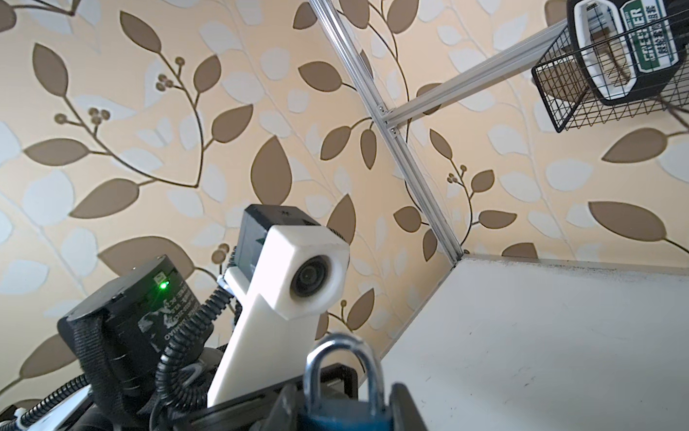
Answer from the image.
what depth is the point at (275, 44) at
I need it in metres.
0.761 metres
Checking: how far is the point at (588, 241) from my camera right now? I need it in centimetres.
65.1 centimetres
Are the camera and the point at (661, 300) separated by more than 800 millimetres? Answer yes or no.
no
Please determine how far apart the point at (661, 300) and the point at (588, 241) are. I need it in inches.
6.3 inches
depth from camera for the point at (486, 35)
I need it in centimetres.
58.0 centimetres
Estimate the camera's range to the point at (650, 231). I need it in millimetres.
559 millimetres
